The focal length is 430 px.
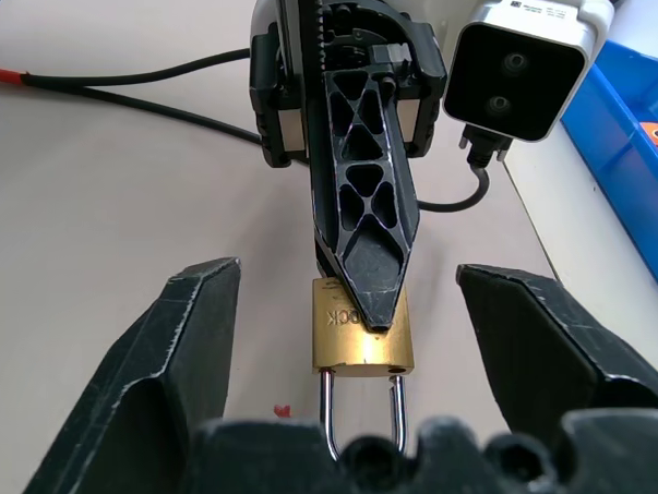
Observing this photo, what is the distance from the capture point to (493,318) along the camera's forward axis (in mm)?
92

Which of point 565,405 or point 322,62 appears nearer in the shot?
point 565,405

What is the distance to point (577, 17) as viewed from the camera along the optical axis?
140 millimetres

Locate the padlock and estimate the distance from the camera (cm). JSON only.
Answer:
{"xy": [362, 334], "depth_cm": 10.1}

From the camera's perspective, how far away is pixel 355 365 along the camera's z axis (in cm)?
9.9

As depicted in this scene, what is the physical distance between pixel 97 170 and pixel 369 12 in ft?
0.529

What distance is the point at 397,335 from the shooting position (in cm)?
10.2

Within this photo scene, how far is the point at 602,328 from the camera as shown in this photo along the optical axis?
6.7 centimetres

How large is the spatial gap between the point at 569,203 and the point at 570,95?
263 mm

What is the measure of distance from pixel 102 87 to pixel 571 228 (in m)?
0.357

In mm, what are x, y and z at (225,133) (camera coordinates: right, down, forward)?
(-65, -72, 272)

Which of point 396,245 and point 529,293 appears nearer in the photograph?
point 529,293

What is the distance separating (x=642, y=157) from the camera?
37.2cm

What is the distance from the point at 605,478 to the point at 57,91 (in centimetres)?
29.1

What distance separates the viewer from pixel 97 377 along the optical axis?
2.39 inches

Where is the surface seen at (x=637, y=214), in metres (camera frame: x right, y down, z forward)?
(0.264, -0.028, 0.372)

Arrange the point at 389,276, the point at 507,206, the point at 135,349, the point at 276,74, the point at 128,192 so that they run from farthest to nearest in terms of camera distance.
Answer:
the point at 507,206 → the point at 128,192 → the point at 276,74 → the point at 389,276 → the point at 135,349

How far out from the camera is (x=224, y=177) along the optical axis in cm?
25.3
